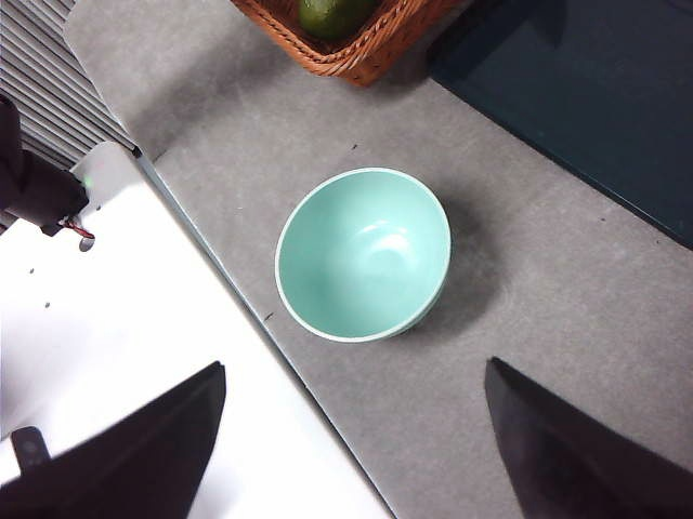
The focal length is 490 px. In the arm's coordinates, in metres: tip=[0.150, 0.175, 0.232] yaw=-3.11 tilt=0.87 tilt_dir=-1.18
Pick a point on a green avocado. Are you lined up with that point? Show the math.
Green avocado: pixel (326, 18)
Where the gripper would land, going straight down: (482, 440)
Offset right in the image ≈ -0.096 m
Offset up in the image ≈ 0.350 m
Image right, in the arm's axes = (cos(yaw), sin(yaw)) = (cos(-3.11), sin(-3.11)) = (-1.000, -0.032)
Image up, in the arm's axes = (-sin(yaw), cos(yaw)) = (0.032, -1.000)
Move = offset right × image right + offset up × image up = -0.096 × (-1.000, -0.032) + 0.350 × (0.032, -1.000) = (0.107, -0.347) m
Target = tip + move = (0.150, 0.175) + (0.107, -0.347) = (0.257, -0.172) m
Length of the move = √(0.107² + (-0.347)²) = 0.363 m
Lined up (within 0.02 m)? 0.363 ≥ 0.02, so no
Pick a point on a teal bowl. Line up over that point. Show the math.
Teal bowl: pixel (362, 262)
Where the gripper would land, going straight down: (482, 440)
Offset right in the image ≈ -0.076 m
Offset up in the image ≈ 0.126 m
Image right, in the arm's axes = (cos(yaw), sin(yaw)) = (cos(-3.11), sin(-3.11)) = (-1.000, -0.032)
Image up, in the arm's axes = (-sin(yaw), cos(yaw)) = (0.032, -1.000)
Move = offset right × image right + offset up × image up = -0.076 × (-1.000, -0.032) + 0.126 × (0.032, -1.000) = (0.080, -0.124) m
Target = tip + move = (0.150, 0.175) + (0.080, -0.124) = (0.230, 0.051) m
Length of the move = √(0.080² + (-0.124)²) = 0.148 m
Lined up already (within 0.02 m)? 0.148 ≥ 0.02, so no
